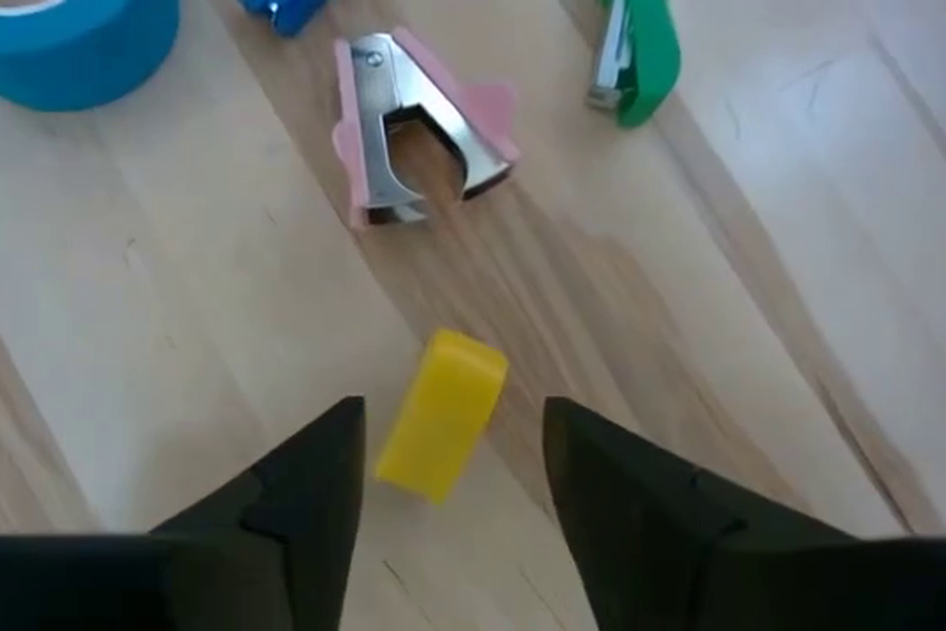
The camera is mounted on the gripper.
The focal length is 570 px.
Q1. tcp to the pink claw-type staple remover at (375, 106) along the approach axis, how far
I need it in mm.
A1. Around 55 mm to go.

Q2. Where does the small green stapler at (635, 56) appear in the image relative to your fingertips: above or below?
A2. The small green stapler at (635, 56) appears above the fingertips in the image.

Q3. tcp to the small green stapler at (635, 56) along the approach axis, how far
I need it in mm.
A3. Around 67 mm to go.

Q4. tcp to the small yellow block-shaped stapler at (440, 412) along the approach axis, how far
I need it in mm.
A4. Around 14 mm to go.

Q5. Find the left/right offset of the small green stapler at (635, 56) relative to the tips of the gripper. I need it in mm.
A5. Approximately 50 mm to the right.

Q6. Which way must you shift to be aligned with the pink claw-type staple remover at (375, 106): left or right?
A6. Left, as far as I can tell.

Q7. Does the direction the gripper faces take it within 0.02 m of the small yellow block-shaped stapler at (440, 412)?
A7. yes

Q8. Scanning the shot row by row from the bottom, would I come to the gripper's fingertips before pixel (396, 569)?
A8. No.

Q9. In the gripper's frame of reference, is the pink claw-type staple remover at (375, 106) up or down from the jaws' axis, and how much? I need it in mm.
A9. The gripper should go 58 mm up.

